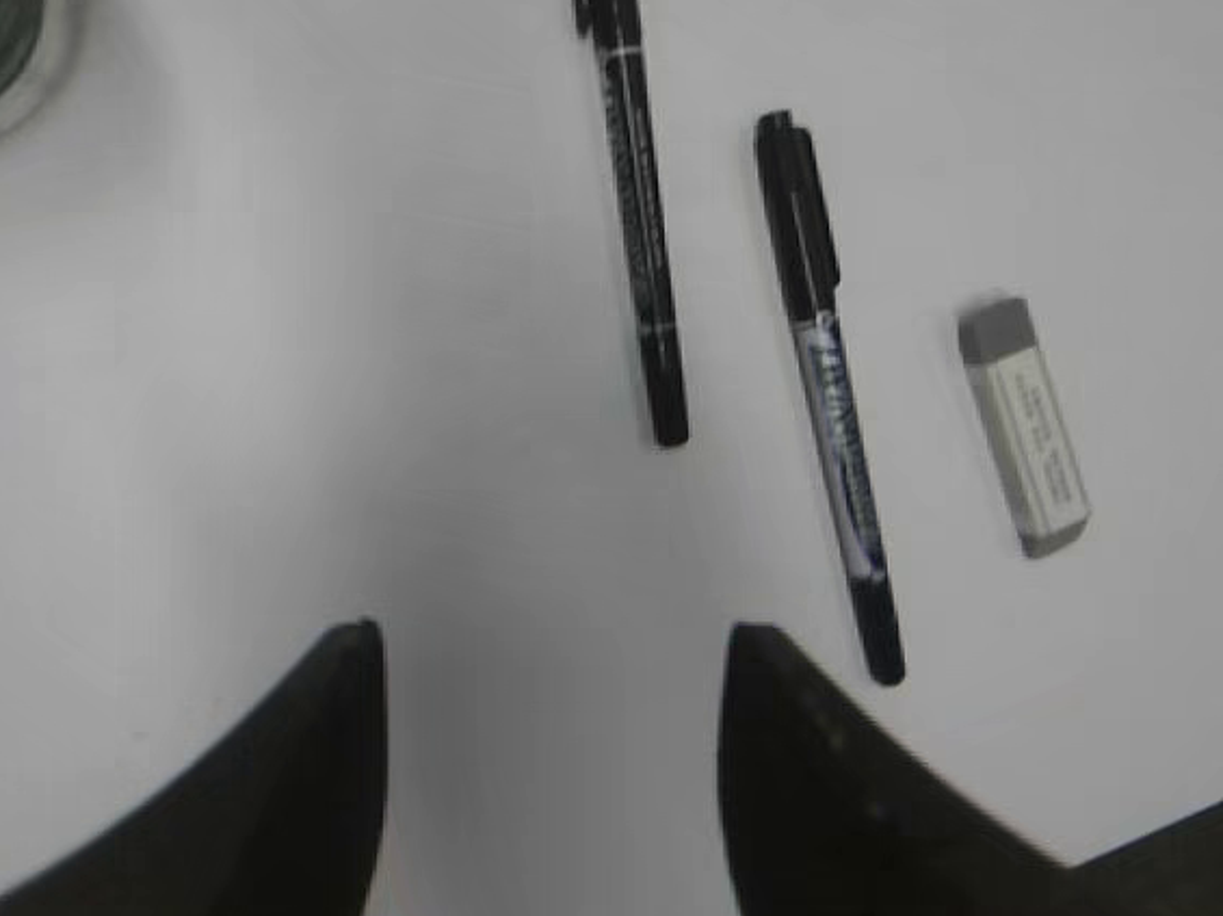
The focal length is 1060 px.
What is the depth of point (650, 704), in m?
0.258
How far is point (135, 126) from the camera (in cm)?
23.1
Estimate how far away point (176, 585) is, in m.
0.238
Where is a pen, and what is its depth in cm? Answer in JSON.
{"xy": [806, 258], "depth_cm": 25.1}
